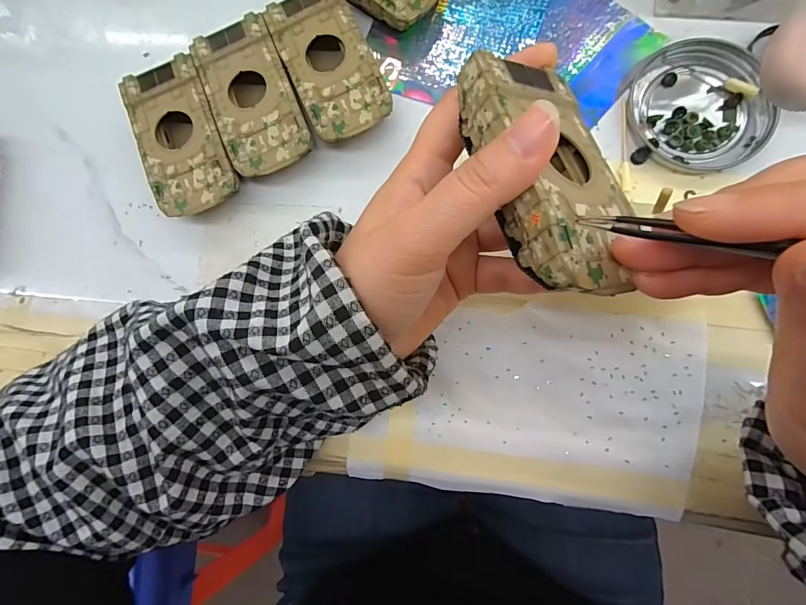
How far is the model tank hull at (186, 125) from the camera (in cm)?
25.7
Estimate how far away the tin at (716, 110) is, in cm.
23.8
